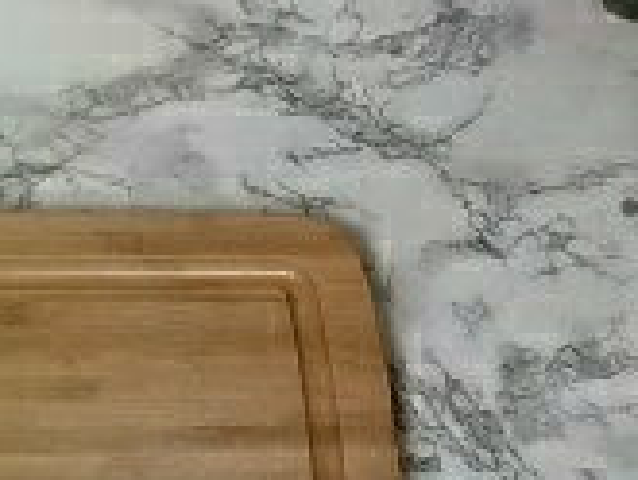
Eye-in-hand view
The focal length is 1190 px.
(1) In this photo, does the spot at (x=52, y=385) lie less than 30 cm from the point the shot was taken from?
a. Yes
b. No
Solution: b
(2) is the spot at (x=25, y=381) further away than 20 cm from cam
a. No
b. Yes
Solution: b
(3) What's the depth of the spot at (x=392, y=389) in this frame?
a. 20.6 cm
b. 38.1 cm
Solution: b
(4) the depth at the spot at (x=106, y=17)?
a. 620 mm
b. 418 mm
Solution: b
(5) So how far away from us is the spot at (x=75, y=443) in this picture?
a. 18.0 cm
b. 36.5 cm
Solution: b
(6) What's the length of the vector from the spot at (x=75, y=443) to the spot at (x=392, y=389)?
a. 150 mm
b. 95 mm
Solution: b
